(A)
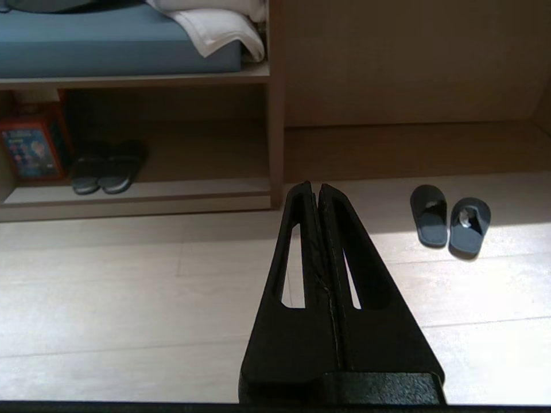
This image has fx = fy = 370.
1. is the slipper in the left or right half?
right
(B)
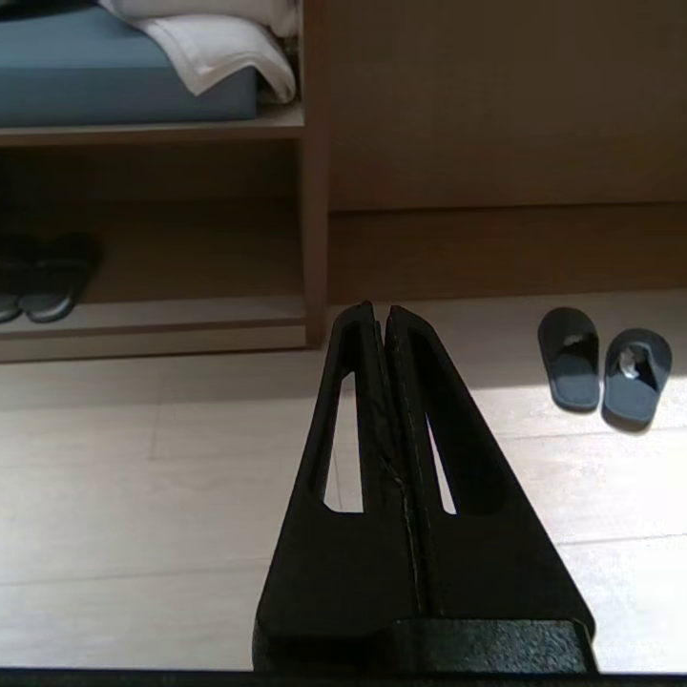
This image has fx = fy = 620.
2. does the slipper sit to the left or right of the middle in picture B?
right
